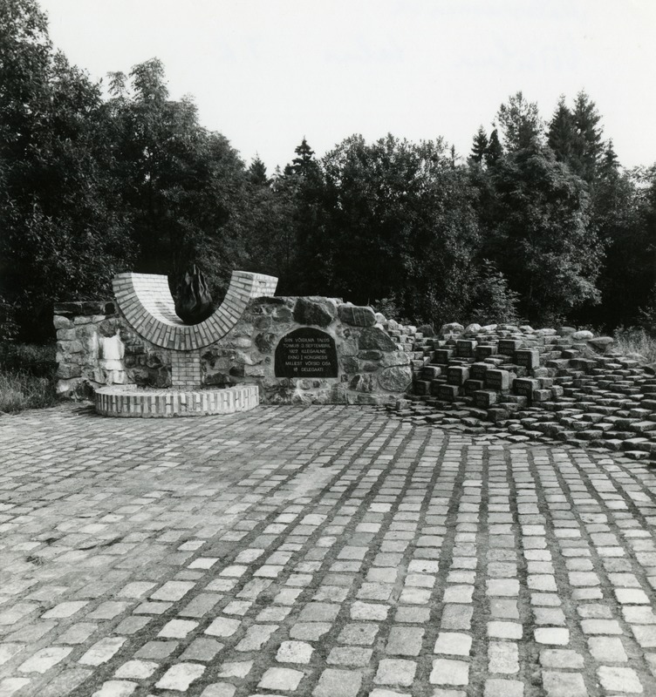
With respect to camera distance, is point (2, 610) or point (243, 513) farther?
point (243, 513)

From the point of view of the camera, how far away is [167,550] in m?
3.77

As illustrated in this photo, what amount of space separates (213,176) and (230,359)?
13.6m

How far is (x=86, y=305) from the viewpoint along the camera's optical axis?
9.73 metres

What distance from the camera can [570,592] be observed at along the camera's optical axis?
3.08 meters

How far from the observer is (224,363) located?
9.56 m

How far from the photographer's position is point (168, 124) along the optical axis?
838 inches

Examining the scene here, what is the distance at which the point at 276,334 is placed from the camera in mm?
9453

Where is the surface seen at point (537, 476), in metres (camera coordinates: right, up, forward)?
(1.68, -1.02, 5.19)

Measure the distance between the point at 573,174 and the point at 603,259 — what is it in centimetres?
365

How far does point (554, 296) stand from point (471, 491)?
20.2 meters

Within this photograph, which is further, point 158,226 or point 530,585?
point 158,226

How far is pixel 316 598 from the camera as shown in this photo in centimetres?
311

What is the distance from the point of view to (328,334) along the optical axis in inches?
368

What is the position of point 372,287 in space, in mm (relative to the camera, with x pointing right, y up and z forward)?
(1383, 1930, 20375)

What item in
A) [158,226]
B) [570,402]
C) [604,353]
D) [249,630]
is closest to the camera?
[249,630]

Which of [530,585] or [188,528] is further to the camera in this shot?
[188,528]

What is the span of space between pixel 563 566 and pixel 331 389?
20.1ft

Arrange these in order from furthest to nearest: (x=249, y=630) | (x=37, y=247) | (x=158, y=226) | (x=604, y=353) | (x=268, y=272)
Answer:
(x=268, y=272) → (x=158, y=226) → (x=37, y=247) → (x=604, y=353) → (x=249, y=630)

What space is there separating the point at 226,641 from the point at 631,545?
2.30 m

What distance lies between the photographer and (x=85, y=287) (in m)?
13.0

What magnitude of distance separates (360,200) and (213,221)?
5497 mm

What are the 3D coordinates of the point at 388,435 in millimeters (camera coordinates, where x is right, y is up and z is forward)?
(664, -950, 7105)
